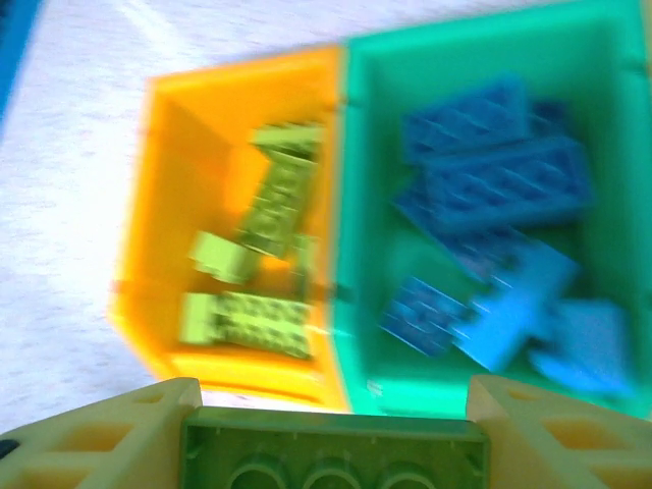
The real-world distance between the yellow-orange bin at (182, 204) and the green bin at (378, 154) is approximately 13 cm.
The real-world distance between the green brick at (331, 453) and point (329, 331) is approximately 9 cm.
The distance from the camera to the yellow-orange bin at (182, 204) is 25 cm.
From the camera's viewpoint, the farther of the green brick at (331, 453) and the green bin at (378, 154) is the green bin.
From the lens, point (581, 250) is about 20 cm away.
Weighing point (329, 331) against point (197, 212) for camera distance, the nearer is point (329, 331).
Checking point (603, 161) against point (384, 216), the farther from the camera turns out to be point (384, 216).
In camera coordinates, point (149, 292) has a depth of 23 cm.
